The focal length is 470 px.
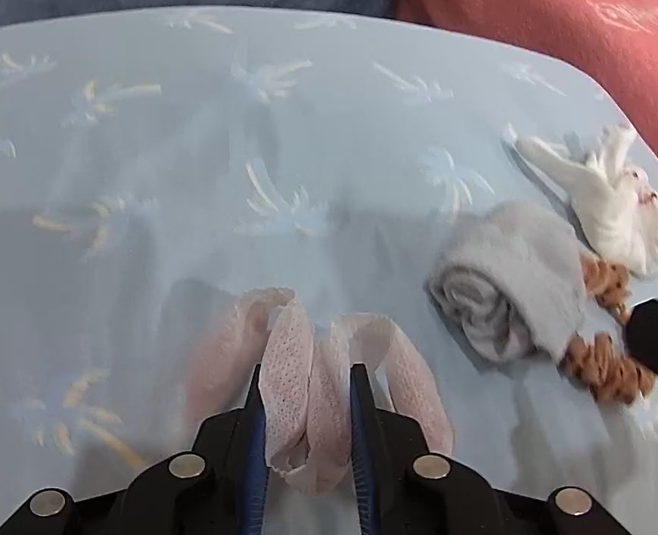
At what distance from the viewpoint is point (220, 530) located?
0.067 metres

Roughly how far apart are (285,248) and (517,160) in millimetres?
154

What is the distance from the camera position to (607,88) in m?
0.382

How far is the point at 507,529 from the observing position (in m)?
0.068

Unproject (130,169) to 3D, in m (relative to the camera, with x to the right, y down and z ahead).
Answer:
(-0.092, -0.045, 0.200)

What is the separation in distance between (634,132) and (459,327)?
0.185m

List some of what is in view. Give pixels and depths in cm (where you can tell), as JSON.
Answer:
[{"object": "counter", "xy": [77, 219], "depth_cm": 18.0}, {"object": "pink mesh strip", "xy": [304, 401]}]

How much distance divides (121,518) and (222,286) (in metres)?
0.120

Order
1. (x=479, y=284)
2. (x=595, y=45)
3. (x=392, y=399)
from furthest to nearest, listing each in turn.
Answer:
(x=595, y=45) → (x=479, y=284) → (x=392, y=399)

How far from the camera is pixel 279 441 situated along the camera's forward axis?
4.37 inches

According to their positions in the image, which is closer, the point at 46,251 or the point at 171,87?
the point at 46,251

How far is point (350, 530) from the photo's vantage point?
138mm

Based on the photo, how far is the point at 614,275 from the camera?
205 mm

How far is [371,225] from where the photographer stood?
0.207m

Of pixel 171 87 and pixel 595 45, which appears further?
pixel 595 45

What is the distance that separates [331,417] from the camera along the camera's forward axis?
0.370ft

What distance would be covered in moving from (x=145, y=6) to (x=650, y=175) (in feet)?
1.553

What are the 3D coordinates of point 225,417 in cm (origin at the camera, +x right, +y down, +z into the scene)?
(-2.2, 3.3, 9.6)
